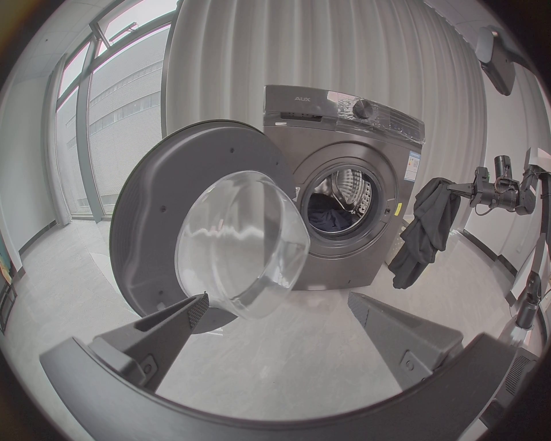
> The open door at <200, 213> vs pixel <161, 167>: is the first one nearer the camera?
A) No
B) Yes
A
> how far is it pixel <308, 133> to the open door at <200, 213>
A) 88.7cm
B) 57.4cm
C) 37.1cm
C
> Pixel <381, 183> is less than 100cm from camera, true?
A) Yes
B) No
A
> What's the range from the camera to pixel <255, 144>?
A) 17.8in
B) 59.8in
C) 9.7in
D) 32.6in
C
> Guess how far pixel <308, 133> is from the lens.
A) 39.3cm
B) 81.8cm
A
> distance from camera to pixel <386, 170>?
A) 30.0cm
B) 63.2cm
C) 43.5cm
C
